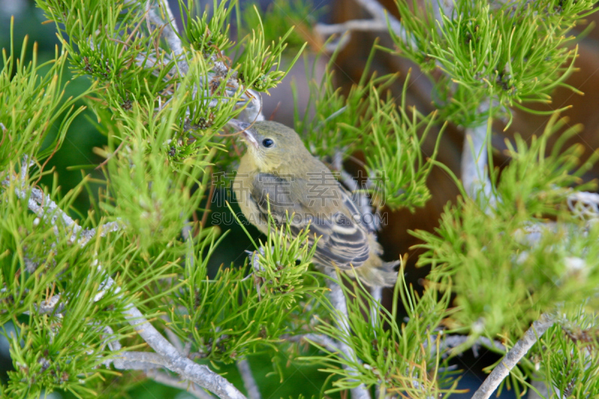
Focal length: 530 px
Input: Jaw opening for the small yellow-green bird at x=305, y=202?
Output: 48 mm
